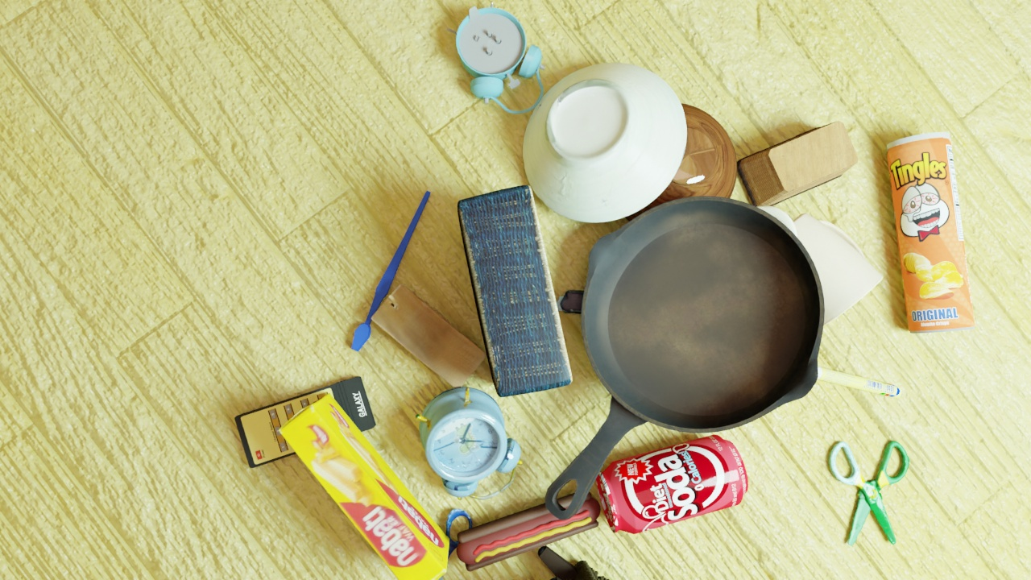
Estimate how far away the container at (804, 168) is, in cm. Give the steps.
Opposite edges: (743, 186), (851, 142)
Actual span across the line of sight ≈ 12.6 cm
Span in the image = √((851 − 743)² + (186 − 142)²) = 117 px
Focal length ≈ 740 px
Depth = focal length × actual span / span in the image = 740 × 12.6 / 117 = 79.7 cm
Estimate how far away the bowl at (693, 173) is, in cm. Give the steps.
Opposite edges: (686, 104), (631, 219)
Actual span across the line of sight ≈ 13.5 cm
Span in the image = √((686 − 631)² + (219 − 104)²) = 127 px
Depth = focal length × actual span / span in the image = 740 × 13.5 / 127 = 78.7 cm
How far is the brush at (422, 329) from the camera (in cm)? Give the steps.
Opposite edges: (384, 299), (473, 373)
Actual span across the line of sight ≈ 12.0 cm
Span in the image = √((473 − 384)² + (373 − 299)²) = 116 px
Depth = focal length × actual span / span in the image = 740 × 12.0 / 116 = 76.6 cm
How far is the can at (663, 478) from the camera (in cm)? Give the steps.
Opposite edges: (601, 504), (744, 464)
Actual span across the line of sight ≈ 15.3 cm
Span in the image = √((744 − 601)² + (504 − 464)²) = 148 px
Depth = focal length × actual span / span in the image = 740 × 15.3 / 148 = 76.5 cm
